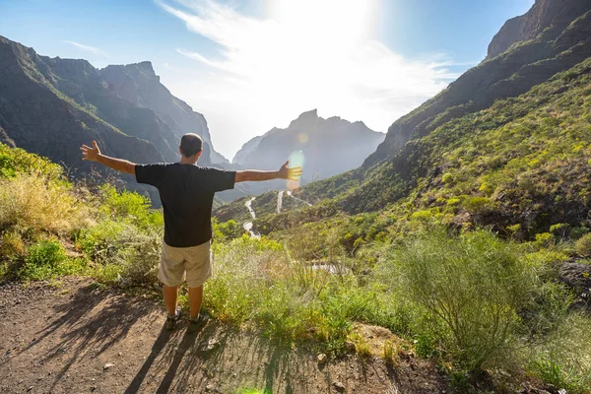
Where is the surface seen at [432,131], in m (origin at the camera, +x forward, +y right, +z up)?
(51.78, 26.49, 12.63)

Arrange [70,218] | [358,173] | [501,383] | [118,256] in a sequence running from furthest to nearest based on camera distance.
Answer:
1. [358,173]
2. [70,218]
3. [118,256]
4. [501,383]

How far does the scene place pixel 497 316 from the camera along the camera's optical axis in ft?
8.24

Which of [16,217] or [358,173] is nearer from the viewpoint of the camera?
[16,217]

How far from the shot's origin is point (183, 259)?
10.0 feet

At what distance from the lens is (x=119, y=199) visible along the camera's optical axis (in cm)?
1016

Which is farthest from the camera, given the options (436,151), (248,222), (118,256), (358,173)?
(358,173)

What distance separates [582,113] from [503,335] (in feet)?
102

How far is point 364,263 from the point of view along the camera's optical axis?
5668 millimetres

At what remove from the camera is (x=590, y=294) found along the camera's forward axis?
18.3ft

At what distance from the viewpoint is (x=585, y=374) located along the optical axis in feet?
7.45

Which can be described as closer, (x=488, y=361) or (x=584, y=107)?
(x=488, y=361)

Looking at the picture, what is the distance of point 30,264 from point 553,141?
27.7 m

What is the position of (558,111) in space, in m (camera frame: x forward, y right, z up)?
(27.34, 26.72, 8.67)

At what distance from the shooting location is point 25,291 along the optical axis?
374 cm

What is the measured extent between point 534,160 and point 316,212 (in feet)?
61.1

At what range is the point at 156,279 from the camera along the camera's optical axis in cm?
428

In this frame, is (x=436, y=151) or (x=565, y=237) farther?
(x=436, y=151)

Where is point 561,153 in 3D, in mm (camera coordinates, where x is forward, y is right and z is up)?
(16141, 16009, 2634)

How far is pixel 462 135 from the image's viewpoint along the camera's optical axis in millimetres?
40406

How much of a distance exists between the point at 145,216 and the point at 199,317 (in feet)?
25.5

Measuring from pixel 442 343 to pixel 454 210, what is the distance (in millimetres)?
16799

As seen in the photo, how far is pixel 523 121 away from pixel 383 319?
37240 mm
